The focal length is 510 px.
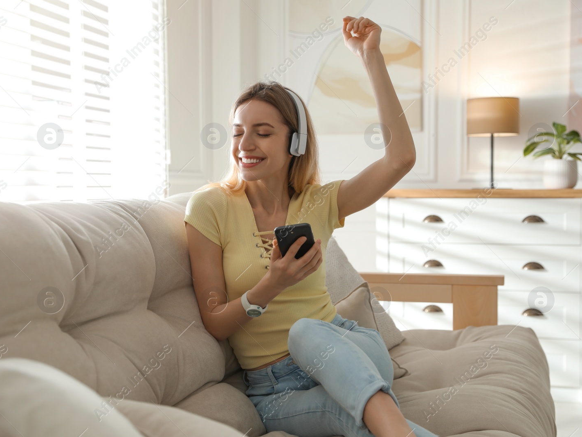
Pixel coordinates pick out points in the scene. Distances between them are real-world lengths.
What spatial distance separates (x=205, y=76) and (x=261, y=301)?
7.42 feet

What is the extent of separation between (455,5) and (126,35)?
1936mm

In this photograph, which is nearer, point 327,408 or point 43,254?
point 43,254

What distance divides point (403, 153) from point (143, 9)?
1.75 metres

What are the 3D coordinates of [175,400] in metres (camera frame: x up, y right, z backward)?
(-0.34, -0.21, -0.95)

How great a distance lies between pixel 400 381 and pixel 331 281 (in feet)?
1.22

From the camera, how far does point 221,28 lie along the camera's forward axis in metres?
3.11

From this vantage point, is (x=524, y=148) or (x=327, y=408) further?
(x=524, y=148)

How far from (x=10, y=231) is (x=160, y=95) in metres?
1.99

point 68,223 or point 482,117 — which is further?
point 482,117

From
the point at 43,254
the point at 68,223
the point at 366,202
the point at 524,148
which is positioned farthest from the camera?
the point at 524,148

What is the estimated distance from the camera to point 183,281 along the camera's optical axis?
114 cm

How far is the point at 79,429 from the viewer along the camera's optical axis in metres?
0.37

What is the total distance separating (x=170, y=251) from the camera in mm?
1107

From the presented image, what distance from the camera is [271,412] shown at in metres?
1.05

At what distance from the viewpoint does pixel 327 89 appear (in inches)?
130

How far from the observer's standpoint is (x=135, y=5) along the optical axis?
2.41 metres

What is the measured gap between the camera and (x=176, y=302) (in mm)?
1104

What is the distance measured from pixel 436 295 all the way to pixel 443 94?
1.75 metres

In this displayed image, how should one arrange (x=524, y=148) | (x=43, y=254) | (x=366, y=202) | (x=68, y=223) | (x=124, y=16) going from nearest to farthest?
(x=43, y=254), (x=68, y=223), (x=366, y=202), (x=124, y=16), (x=524, y=148)

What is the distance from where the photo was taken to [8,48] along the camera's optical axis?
172 cm

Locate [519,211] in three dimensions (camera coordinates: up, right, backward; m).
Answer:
(0.03, 1.12, -2.50)

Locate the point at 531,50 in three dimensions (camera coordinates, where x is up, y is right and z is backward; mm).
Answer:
(968, 1391, -2931)
